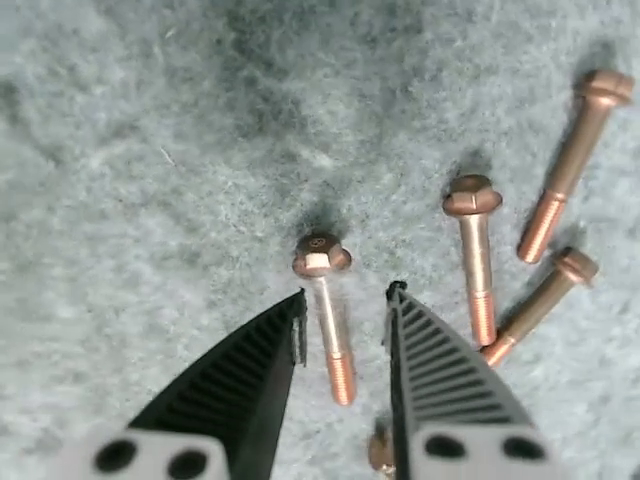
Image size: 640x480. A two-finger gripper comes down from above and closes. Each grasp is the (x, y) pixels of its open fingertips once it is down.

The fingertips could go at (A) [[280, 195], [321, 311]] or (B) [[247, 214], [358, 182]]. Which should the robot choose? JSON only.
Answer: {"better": "A", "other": "misses"}

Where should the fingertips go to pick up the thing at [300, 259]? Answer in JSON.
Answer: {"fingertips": [[303, 206], [329, 292]]}

